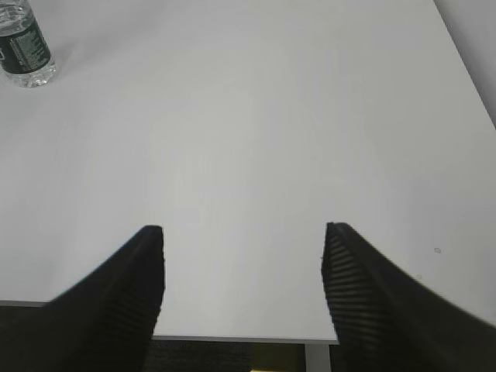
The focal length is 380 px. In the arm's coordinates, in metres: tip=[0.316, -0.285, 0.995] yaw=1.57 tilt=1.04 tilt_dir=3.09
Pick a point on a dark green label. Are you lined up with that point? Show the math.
Dark green label: at (25, 52)
Spot straight below the gripper: (220, 360)
Gap right in the picture ≈ -0.210 m
Gap up in the picture ≈ 0.288 m
Picture right, in the arm's axes = (cos(yaw), sin(yaw)) = (cos(1.57), sin(1.57)) = (0.001, 1.000)
Picture up, in the arm's axes = (-sin(yaw), cos(yaw)) = (-1.000, 0.001)
Move = gap right × picture right + gap up × picture up = -0.210 × (0.001, 1.000) + 0.288 × (-1.000, 0.001) = (-0.288, -0.210) m
New position = tip + move = (0.316, -0.285) + (-0.288, -0.210) = (0.028, -0.495) m
Distance to move = √((-0.288)² + (-0.210)²) = 0.356 m
Lined up (within 0.02 m)? 0.356 ≥ 0.02, so no
